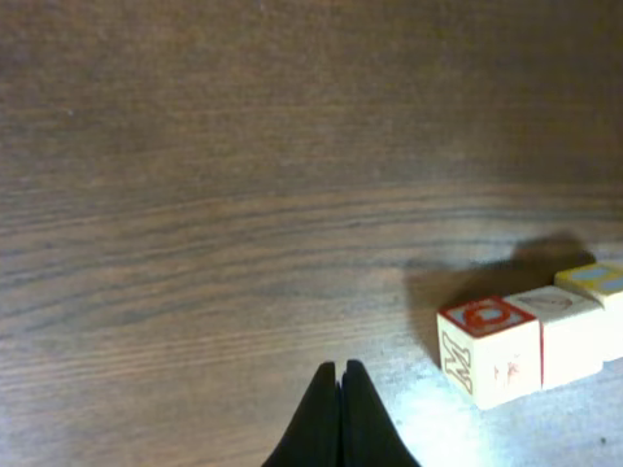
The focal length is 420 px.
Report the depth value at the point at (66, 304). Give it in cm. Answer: 14.6 centimeters
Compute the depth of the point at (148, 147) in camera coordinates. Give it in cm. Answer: 14.3 centimeters
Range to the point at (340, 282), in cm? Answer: 16.7 centimeters
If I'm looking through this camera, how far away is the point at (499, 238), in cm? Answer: 18.0 centimeters
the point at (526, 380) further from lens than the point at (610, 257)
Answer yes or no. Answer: No
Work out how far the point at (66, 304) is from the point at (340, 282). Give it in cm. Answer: 9.5 centimeters
